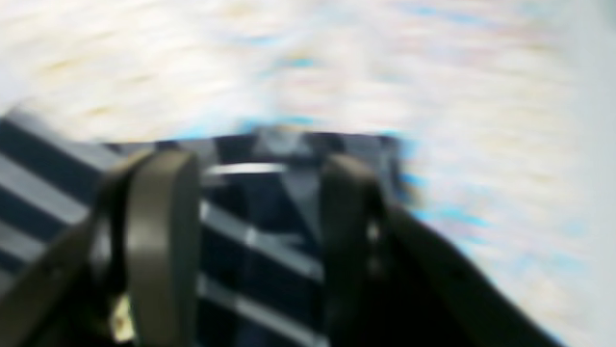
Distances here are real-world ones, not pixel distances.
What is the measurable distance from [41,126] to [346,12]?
0.179m

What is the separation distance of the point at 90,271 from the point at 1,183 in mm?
177

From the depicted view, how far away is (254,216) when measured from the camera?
0.808ft

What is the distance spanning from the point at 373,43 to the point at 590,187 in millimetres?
160

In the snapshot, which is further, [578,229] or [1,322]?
[578,229]

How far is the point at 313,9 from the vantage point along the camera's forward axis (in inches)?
12.19

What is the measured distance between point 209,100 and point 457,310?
21.6 centimetres

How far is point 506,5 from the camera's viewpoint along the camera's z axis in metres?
0.361

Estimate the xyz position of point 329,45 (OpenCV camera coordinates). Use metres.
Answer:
(0.011, -0.071, 0.307)

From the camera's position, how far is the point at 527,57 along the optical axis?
1.161 feet

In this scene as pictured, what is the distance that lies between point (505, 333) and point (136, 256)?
0.058 meters

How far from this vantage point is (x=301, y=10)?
307 millimetres

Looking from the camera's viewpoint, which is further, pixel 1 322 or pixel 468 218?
pixel 468 218

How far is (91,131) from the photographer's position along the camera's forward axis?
0.246 meters

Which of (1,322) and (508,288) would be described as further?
(508,288)

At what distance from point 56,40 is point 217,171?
10.0 centimetres

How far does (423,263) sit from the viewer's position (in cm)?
8.4

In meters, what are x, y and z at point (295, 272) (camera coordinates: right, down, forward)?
(-0.006, 0.045, 0.235)

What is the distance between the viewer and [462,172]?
1.032 feet

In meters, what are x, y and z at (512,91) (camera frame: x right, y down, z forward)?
(0.123, -0.049, 0.342)

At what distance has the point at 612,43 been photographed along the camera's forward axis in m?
0.382
